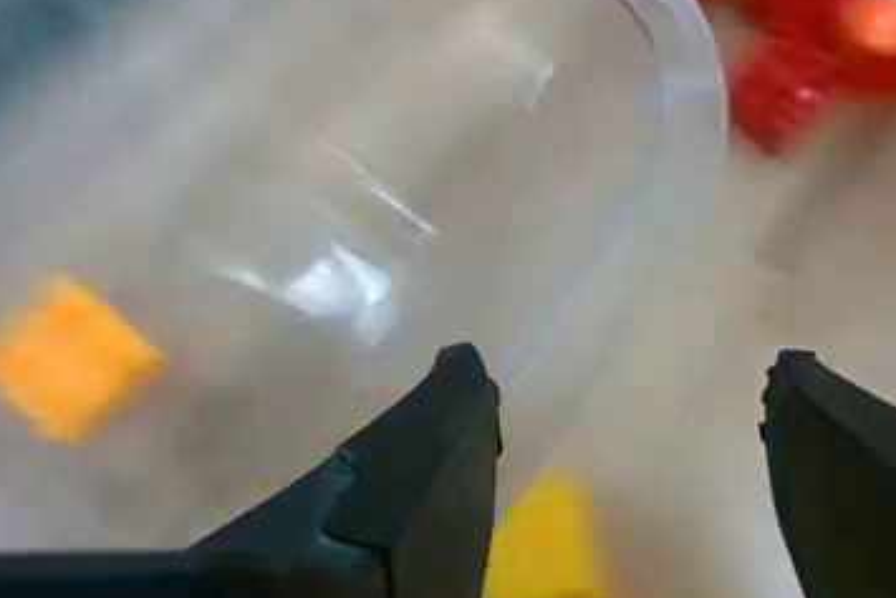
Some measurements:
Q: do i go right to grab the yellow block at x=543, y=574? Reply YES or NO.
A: NO
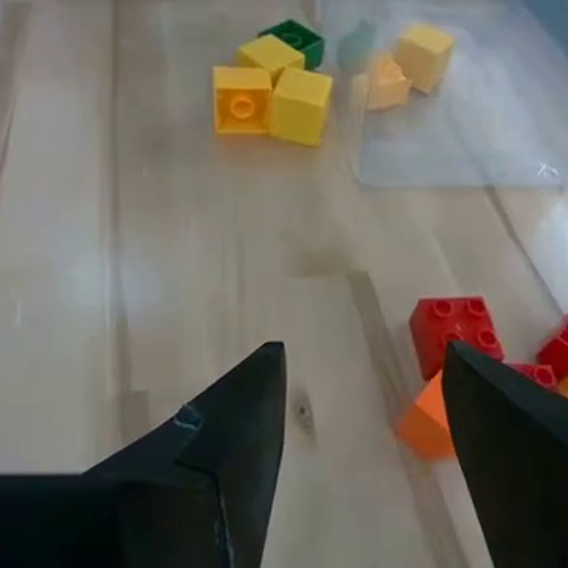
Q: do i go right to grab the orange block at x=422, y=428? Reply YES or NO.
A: YES
